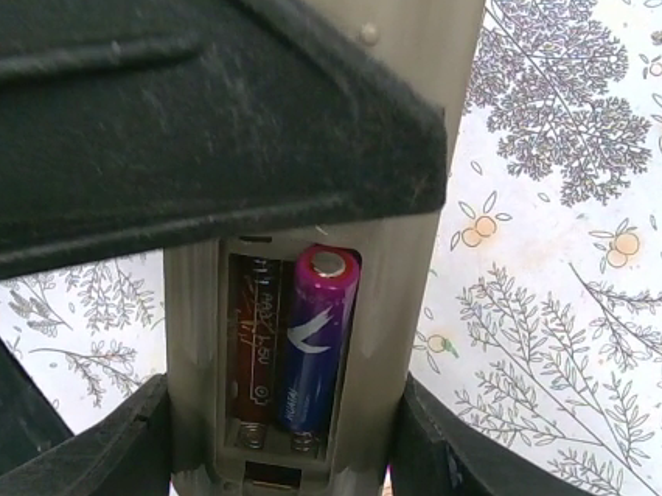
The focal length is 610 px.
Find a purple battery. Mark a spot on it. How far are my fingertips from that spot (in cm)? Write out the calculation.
Where the fingertips would meet: pixel (285, 388), depth ≈ 14.9 cm
Purple battery: pixel (327, 272), depth ≈ 10.4 cm
Ahead = object depth - fingertip depth = 10.4 - 14.9 = -4.5 cm
Right of the fingertips ≈ 0.7 cm
Down from the fingertips ≈ -2.5 cm
Straight-line distance = √(ahead² + right² + down²) = √((-4.5)² + 0.7² + (-2.5)²) = 5.2 cm
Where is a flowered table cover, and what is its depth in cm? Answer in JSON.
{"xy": [603, 330], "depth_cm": 27.0}
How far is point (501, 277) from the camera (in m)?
0.280
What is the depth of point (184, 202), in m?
0.078
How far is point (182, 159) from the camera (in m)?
0.076
